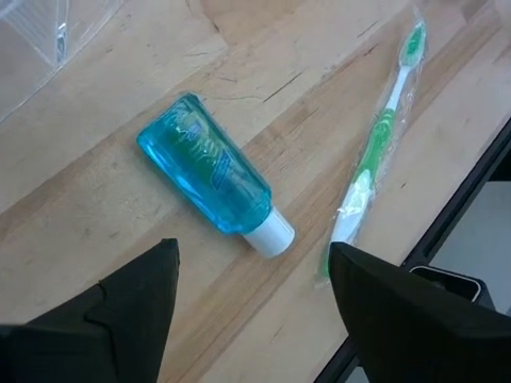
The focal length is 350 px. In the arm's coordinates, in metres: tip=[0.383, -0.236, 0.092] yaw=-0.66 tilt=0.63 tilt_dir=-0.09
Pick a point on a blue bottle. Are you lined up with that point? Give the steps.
Blue bottle: at (212, 177)
Spot straight below the gripper: (169, 231)
Offset right in the image ≈ 0.013 m
Offset up in the image ≈ 0.026 m
Image right, in the arm's axes = (cos(yaw), sin(yaw)) = (cos(-0.66), sin(-0.66)) = (0.790, -0.613)
Image up, in the arm's axes = (-sin(yaw), cos(yaw)) = (0.613, 0.790)
Move = offset right · image right + offset up · image up = 0.013 · (0.790, -0.613) + 0.026 · (0.613, 0.790) = (0.026, 0.013) m
New position = tip + move = (0.383, -0.236) + (0.026, 0.013) = (0.409, -0.223) m
Length of the move = √(0.026² + 0.013²) = 0.029 m
Lined up (within 0.02 m)? 0.029 ≥ 0.02, so no
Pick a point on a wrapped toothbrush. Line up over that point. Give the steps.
Wrapped toothbrush: at (372, 171)
Spot straight below the gripper: (169, 231)
Offset right in the image ≈ 0.126 m
Offset up in the image ≈ 0.030 m
Image right, in the arm's axes = (cos(yaw), sin(yaw)) = (cos(-0.66), sin(-0.66)) = (0.790, -0.613)
Image up, in the arm's axes = (-sin(yaw), cos(yaw)) = (0.613, 0.790)
Move = offset right · image right + offset up · image up = 0.126 · (0.790, -0.613) + 0.030 · (0.613, 0.790) = (0.118, -0.054) m
New position = tip + move = (0.383, -0.236) + (0.118, -0.054) = (0.501, -0.290) m
Length of the move = √(0.118² + (-0.054)²) = 0.130 m
Lined up before moving (within 0.02 m)? 0.130 ≥ 0.02, so no
